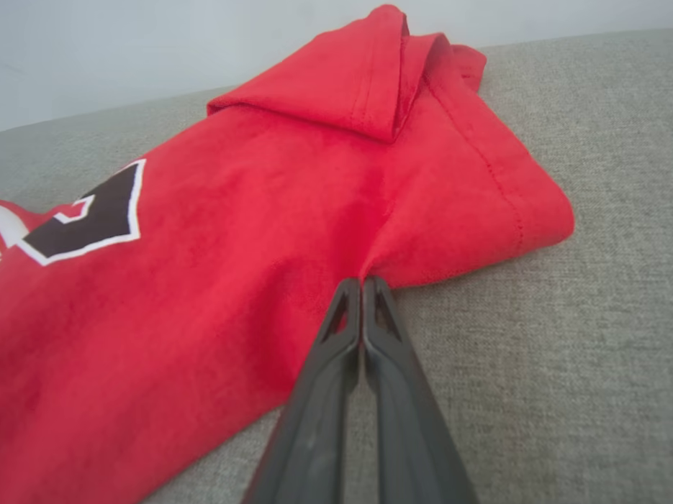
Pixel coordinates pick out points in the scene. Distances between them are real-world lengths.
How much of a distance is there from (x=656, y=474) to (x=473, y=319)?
60 mm

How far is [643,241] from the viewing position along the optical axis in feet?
0.381

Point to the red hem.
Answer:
(535, 216)

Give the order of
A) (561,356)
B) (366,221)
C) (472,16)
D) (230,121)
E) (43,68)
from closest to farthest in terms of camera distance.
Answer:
(561,356)
(366,221)
(230,121)
(472,16)
(43,68)

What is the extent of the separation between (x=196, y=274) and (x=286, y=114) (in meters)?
0.093

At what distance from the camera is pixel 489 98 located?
197mm

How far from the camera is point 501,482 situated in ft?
0.277

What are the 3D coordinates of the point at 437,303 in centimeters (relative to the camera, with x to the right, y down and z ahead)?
(3.4, 1.8, 11.7)

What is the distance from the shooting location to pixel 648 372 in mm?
91

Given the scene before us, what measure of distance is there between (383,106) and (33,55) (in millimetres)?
407

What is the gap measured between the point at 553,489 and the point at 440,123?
0.145 meters

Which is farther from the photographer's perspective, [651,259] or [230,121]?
[230,121]

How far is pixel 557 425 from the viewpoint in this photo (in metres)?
0.089

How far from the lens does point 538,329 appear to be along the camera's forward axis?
105mm

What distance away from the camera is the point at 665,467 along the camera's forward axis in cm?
7.8

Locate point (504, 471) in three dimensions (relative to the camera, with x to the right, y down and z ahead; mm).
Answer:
(43, 57, 86)

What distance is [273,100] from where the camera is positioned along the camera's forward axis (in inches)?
6.85

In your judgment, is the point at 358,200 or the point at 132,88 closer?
the point at 358,200
